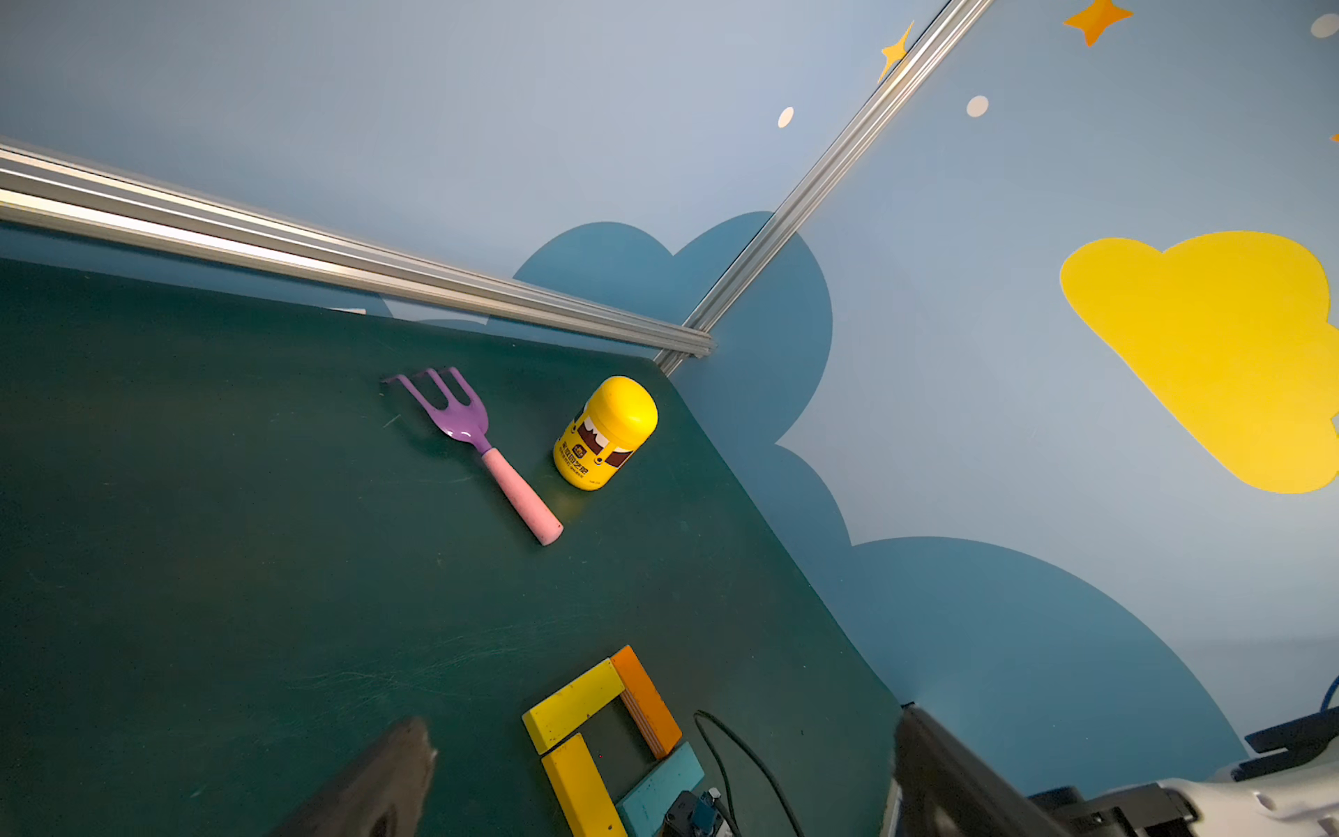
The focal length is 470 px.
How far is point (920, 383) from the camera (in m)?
0.674
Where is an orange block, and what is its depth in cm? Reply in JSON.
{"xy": [662, 734], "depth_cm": 39.0}
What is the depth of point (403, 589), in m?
0.333
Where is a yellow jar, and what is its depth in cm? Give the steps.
Pixel: (611, 428)
Opposite edges: (567, 480), (643, 388)
Size in the image = sqrt((643 - 567)^2 + (480 - 388)^2) = 119 px
Physical size: about 12.2 cm
Distance = focal length * physical size / size in the image = 470 * 12.2 / 119 = 48.2 cm
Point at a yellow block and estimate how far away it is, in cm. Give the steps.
Pixel: (560, 713)
Opposite edges: (530, 735), (619, 676)
Size in the image = sqrt((619 - 530)^2 + (735 - 676)^2) = 107 px
Physical size: about 8.3 cm
Distance = focal length * physical size / size in the image = 470 * 8.3 / 107 = 36.5 cm
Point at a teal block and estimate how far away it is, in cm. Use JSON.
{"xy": [676, 777], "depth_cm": 37.8}
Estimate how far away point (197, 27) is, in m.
0.281
